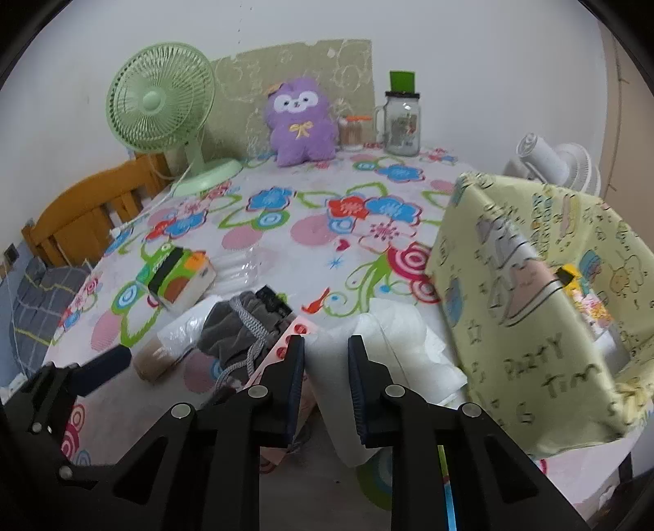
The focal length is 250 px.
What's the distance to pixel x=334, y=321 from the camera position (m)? Its depth is about 0.183 meters.
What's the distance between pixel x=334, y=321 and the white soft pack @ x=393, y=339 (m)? approx 0.061 meters
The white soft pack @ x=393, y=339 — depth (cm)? About 13.0 centimeters.
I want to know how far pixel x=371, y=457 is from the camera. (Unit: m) Depth: 0.112 meters.
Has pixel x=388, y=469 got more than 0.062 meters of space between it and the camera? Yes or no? yes
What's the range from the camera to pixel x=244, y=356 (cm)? The camera is 14.5 centimeters from pixel x=244, y=356.
